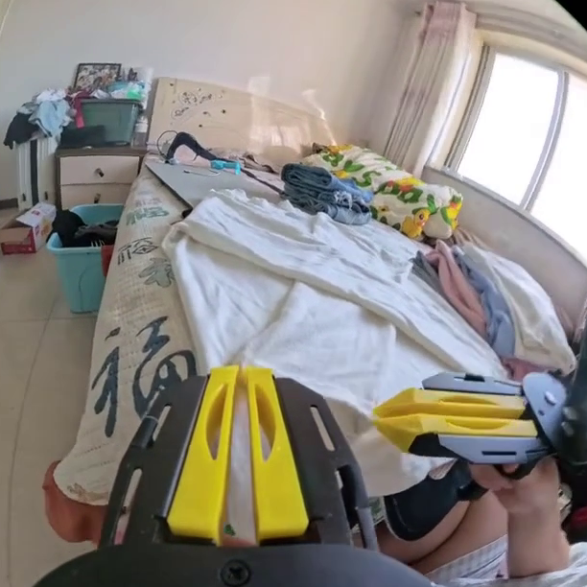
Q1. between the surface at column 108, row 379 and the surface at column 60, row 169 which is further from camera
A1. The surface at column 60, row 169

Q2. Measure how much further back the surface at column 194, row 123 is relative to the surface at column 140, row 275.
A2. 182.9 cm

Q3. how far is it the surface at column 140, row 275 to the surface at column 443, row 339
A3. 49.0 cm

Q4. Check which of the surface at column 443, row 339 and the surface at column 201, row 193 is farther from the camera.
A4. The surface at column 201, row 193

